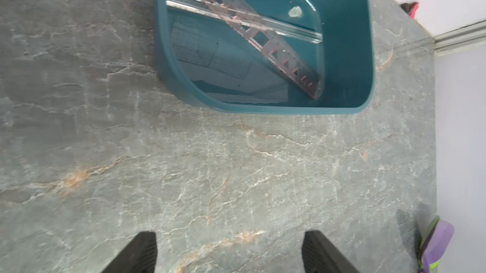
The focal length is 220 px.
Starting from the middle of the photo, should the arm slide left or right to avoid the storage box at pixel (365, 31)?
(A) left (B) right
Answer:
A
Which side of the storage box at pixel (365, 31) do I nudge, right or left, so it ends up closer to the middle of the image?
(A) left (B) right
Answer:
B
